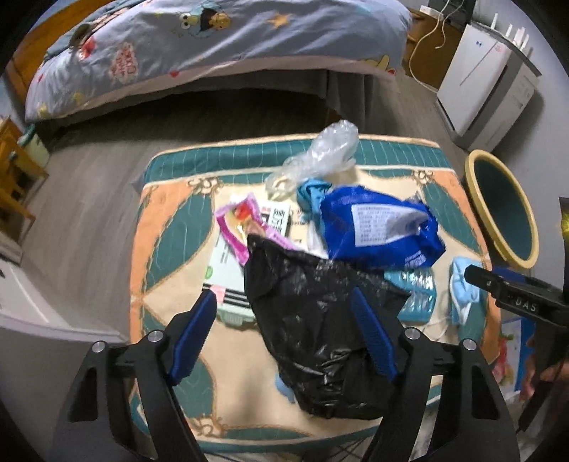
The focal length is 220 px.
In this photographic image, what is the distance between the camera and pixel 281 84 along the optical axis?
48.3 centimetres

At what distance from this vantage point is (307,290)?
0.140m

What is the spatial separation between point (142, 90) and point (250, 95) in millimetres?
417

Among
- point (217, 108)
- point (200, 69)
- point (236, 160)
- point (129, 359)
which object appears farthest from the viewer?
point (217, 108)

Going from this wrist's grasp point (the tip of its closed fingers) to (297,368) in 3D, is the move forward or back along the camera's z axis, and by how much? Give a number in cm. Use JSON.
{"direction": "back", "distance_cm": 4.5}

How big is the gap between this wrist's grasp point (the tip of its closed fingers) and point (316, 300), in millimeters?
21

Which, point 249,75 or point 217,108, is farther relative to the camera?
point 217,108

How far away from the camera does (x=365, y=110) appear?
1.742ft

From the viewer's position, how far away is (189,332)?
0.251 feet

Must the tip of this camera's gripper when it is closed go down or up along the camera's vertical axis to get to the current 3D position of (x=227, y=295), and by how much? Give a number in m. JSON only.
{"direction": "down", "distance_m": 0.023}

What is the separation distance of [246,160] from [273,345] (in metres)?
0.243

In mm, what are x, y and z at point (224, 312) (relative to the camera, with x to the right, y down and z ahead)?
(-57, 74, 193)

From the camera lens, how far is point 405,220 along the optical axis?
0.195 meters

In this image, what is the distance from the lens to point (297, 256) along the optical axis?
0.160 metres

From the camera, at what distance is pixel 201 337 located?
0.285ft

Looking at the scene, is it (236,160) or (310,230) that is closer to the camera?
(310,230)

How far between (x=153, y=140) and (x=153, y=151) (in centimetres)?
6.5

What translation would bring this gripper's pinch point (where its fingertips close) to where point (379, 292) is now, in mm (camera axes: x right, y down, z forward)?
(69, 7, 15)

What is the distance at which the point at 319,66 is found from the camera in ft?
1.207

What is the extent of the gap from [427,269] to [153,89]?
2.666 ft

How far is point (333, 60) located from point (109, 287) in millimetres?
765

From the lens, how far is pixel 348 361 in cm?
9.1

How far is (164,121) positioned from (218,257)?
0.760 meters

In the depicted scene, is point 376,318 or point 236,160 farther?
point 236,160

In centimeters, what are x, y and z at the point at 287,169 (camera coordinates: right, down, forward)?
(0.3, -7.7, 25.1)

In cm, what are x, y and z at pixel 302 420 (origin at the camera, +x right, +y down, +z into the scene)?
(1.8, 18.9, 16.3)

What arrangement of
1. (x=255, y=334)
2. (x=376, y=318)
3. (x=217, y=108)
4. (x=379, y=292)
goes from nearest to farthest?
(x=376, y=318) → (x=379, y=292) → (x=255, y=334) → (x=217, y=108)
